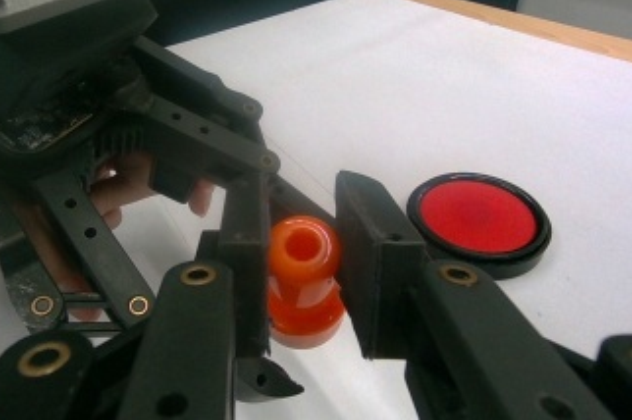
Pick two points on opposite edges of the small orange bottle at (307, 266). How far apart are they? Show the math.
True span ≈ 3.0 cm
Edge pixels: (307, 216), (307, 346)
Span in pixels = 346 - 216 = 130 px
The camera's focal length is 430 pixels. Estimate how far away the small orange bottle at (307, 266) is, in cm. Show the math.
Depth = focal length × true span / span in pixels = 430 × 3.0 / 130 = 9.9 cm
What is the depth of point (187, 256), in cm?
24.0
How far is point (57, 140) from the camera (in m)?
0.12
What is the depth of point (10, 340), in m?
0.21
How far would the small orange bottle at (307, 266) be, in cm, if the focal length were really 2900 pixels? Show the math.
Depth = focal length × true span / span in pixels = 2900 × 3.0 / 130 = 66.9 cm
